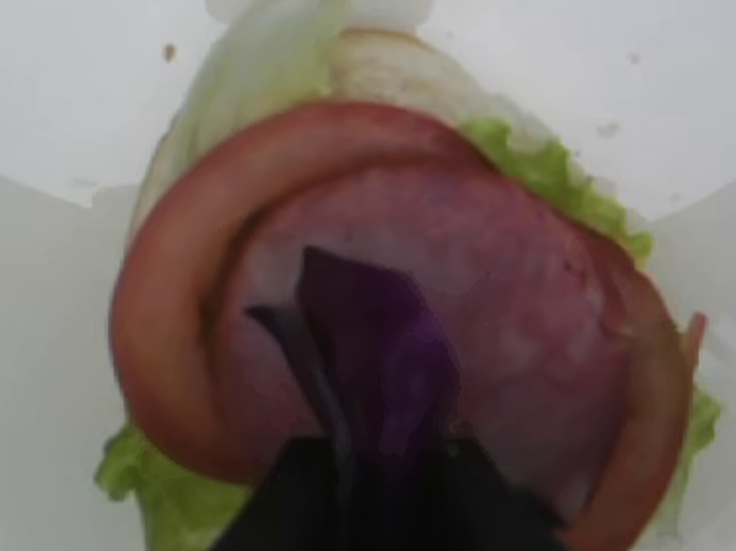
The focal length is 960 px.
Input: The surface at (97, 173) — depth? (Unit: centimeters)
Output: 16.3 centimeters
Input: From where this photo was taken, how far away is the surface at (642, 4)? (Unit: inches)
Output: 6.2 inches
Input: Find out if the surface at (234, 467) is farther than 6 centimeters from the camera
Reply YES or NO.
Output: YES
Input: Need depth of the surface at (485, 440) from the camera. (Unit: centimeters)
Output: 14.0 centimeters
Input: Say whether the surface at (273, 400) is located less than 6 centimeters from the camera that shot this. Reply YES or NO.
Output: NO
